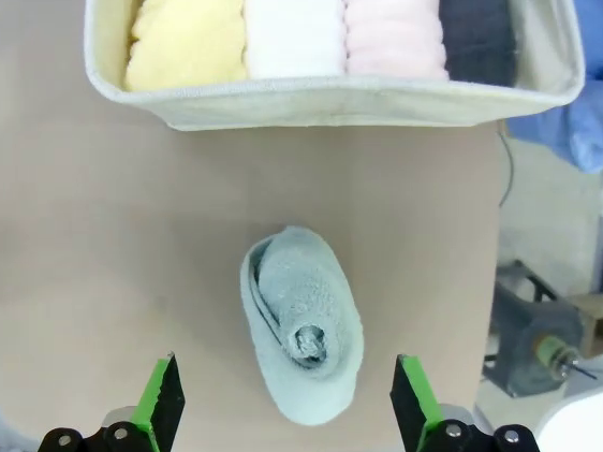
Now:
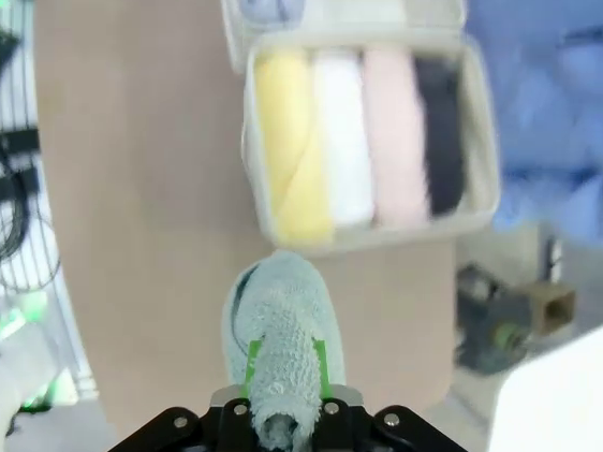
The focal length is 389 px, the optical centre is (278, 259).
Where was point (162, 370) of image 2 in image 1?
[31, 319]
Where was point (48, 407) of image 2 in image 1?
out of view
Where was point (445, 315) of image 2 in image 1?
[475, 303]
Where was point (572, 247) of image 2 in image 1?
out of view
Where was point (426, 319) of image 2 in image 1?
[442, 305]
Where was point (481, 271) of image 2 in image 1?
[526, 270]
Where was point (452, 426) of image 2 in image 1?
hidden
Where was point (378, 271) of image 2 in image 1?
[363, 206]
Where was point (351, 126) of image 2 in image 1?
out of view
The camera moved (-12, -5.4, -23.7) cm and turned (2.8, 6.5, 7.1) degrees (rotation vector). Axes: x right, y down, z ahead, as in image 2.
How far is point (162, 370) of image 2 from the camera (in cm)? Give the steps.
Match in image 1: (31, 319)
Lens distortion: too large to triangulate
Depth ≈ 56.2 cm
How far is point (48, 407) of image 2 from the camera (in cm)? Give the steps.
Match in image 1: out of view, so can't triangulate
Depth ≈ 66.9 cm
